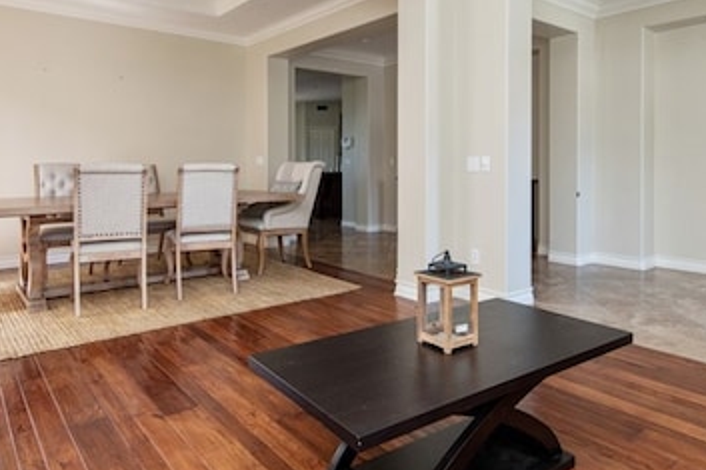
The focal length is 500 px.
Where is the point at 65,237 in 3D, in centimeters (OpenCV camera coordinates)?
(-215, -2, 373)

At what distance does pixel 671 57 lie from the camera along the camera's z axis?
15.6 ft

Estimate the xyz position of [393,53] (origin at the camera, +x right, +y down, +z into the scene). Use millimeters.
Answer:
(589, -2722, 7022)

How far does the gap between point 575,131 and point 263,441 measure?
447 centimetres

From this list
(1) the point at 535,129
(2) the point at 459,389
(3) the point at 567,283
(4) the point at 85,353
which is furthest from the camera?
(1) the point at 535,129

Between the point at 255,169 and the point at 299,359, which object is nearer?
the point at 299,359

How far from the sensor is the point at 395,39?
240 inches

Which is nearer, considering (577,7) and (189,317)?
(189,317)

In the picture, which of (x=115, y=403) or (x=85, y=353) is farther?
(x=85, y=353)

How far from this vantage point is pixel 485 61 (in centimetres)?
353

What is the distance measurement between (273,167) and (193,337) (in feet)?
11.5

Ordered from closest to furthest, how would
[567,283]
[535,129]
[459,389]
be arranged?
[459,389]
[567,283]
[535,129]

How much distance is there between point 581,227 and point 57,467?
4.92 metres

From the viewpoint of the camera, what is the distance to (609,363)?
8.95 ft

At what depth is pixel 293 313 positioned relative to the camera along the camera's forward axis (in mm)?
3548

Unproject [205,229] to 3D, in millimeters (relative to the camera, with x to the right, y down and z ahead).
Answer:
(-1153, -79, 3890)

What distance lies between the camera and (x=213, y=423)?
2.11 meters

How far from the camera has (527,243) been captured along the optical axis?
12.2 feet

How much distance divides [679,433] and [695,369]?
0.75m

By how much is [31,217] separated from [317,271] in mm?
2462

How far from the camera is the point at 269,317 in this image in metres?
3.47

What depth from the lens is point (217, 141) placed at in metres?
6.25

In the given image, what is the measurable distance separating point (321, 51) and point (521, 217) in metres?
4.02
